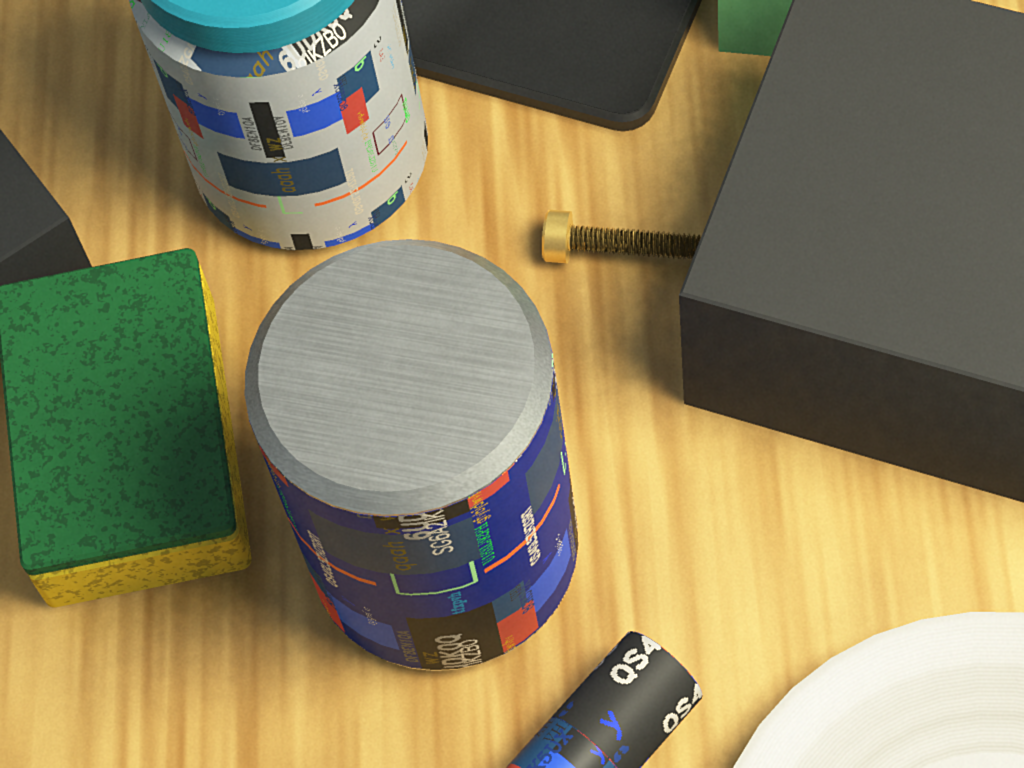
Which is the far one, the can near (418,450) or the sponge near (120,429)?
The more distant is the sponge.
Depth estimate for the bolt near (609,240), please. (in cm)
The depth is 71.0 centimetres.
What's the depth to the point at (477,476)? (in cm)
I'd estimate 57.0 centimetres.
